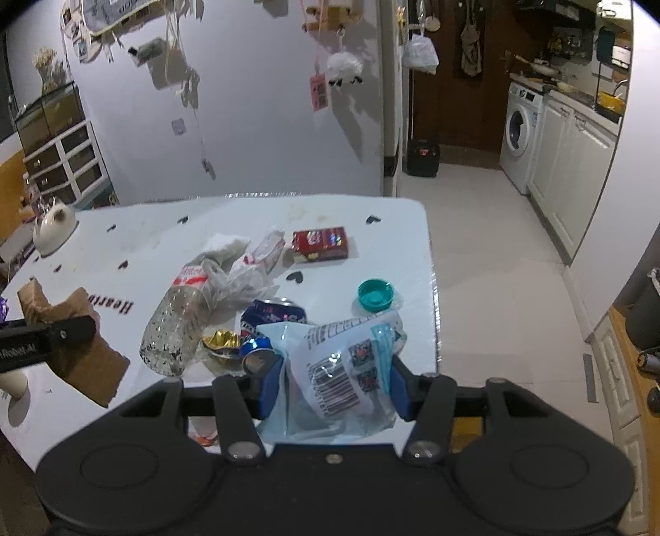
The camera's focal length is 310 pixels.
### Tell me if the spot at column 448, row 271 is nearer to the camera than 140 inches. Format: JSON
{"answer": true}

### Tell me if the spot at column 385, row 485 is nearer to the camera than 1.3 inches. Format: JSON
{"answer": false}

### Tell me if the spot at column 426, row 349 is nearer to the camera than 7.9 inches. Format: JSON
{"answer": false}

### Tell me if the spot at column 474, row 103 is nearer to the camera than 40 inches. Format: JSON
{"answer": false}

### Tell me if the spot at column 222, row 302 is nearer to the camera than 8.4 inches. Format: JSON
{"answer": false}

